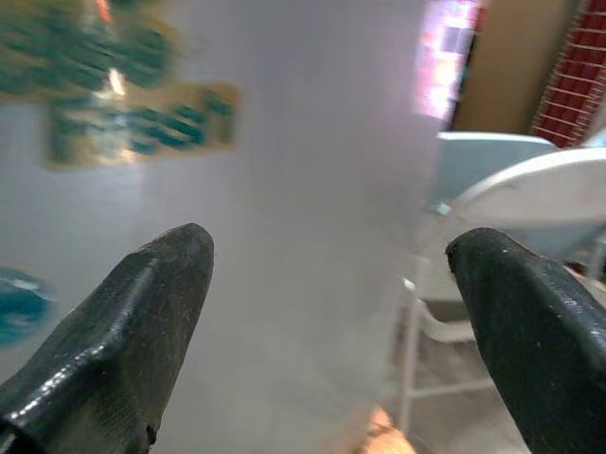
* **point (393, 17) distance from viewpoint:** 289 mm
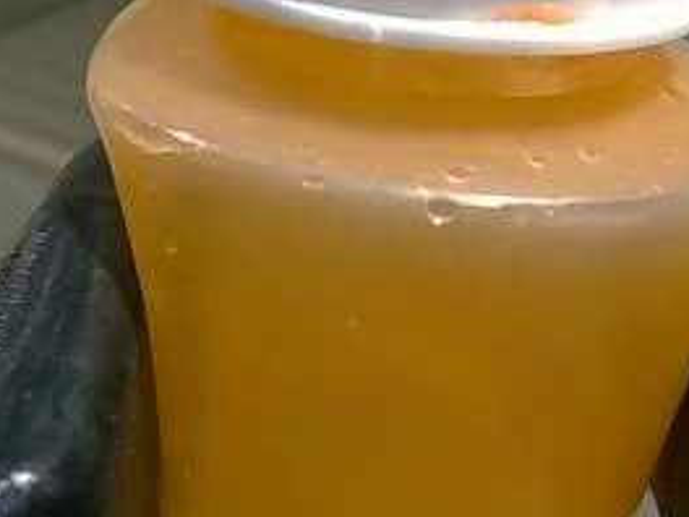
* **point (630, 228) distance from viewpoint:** 62 mm
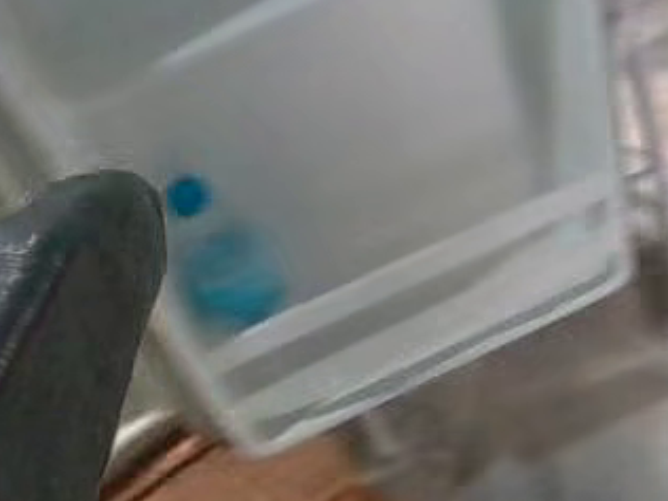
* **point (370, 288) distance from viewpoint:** 682 mm
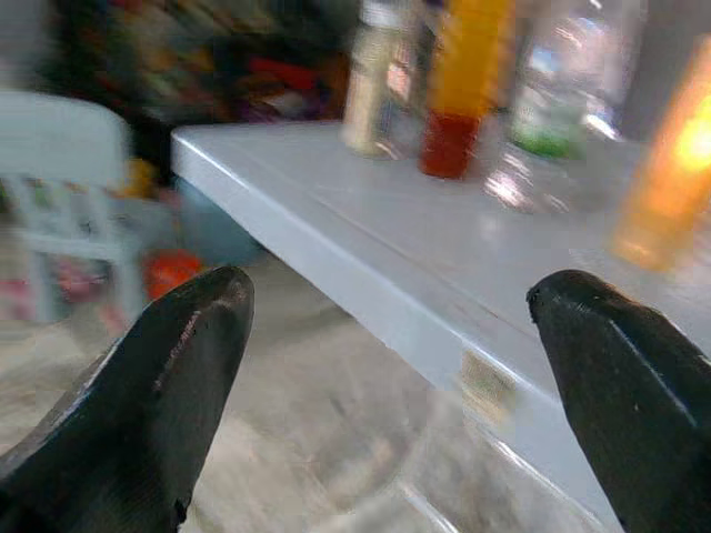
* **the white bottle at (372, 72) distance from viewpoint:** 437 mm
